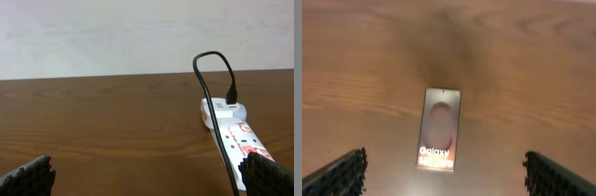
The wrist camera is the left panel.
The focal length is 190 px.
Is the fingertip distance to the white socket strip near (229, 128) shorter than 180 millimeters? Reply YES or NO.
Answer: NO
